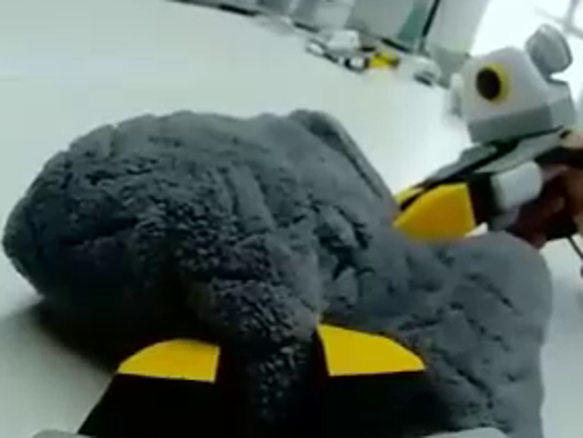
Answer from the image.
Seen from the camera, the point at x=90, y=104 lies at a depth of 31.4 cm.
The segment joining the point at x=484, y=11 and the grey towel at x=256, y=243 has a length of 622.2 cm.
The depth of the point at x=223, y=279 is 11.3 cm.
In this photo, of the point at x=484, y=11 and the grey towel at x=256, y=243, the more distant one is the point at x=484, y=11.
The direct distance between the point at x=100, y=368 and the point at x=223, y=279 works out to 6.5 cm.
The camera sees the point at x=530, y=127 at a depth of 26.6 cm.
